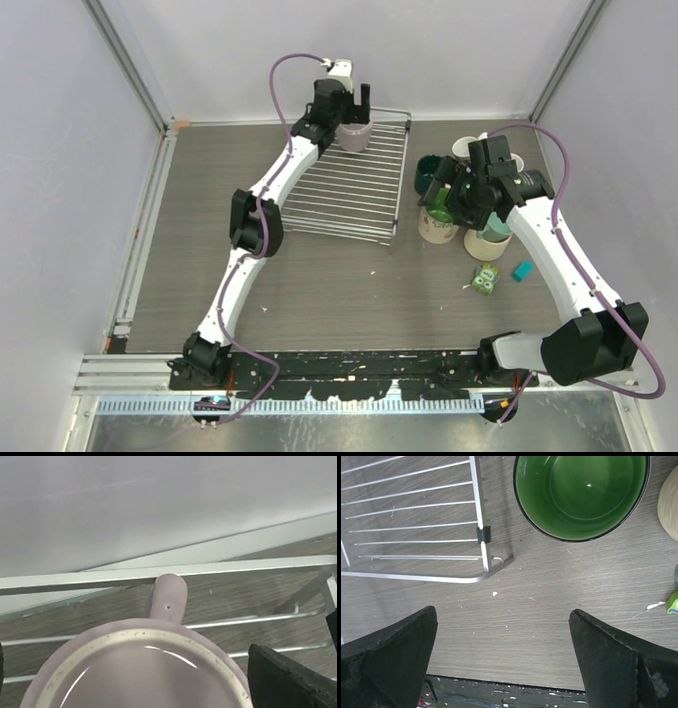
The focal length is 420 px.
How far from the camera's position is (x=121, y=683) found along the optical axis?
16.0 cm

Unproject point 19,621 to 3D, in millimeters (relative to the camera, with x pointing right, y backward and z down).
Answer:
(-110, -296, 29)

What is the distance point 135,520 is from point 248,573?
0.10 metres

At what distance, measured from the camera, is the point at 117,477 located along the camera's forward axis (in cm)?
25.6

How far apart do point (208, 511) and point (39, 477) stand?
148 mm

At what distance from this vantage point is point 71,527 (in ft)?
0.93

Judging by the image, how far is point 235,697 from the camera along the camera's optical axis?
0.547 feet

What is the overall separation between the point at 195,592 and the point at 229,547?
6.5 centimetres

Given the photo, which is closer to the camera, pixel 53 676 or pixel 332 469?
pixel 53 676

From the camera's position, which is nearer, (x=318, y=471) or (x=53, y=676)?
(x=53, y=676)

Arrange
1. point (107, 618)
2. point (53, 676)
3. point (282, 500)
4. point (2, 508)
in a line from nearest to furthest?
point (53, 676) < point (2, 508) < point (107, 618) < point (282, 500)

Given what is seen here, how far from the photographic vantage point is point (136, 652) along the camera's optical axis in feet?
0.54

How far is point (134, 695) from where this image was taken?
16.0 centimetres

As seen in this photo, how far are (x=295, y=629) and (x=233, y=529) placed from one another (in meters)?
0.10

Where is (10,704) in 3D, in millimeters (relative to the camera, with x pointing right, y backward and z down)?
(-107, -268, 83)

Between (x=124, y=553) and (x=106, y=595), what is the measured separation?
0.135ft

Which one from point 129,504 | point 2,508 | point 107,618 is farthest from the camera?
point 107,618

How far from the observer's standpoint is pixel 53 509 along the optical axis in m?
0.26

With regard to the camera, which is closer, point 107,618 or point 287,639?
point 107,618

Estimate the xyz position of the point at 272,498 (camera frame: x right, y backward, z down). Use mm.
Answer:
(86, -358, -69)

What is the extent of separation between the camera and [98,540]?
0.31 metres

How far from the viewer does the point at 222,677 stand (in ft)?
0.55

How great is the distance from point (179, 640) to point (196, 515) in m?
0.18
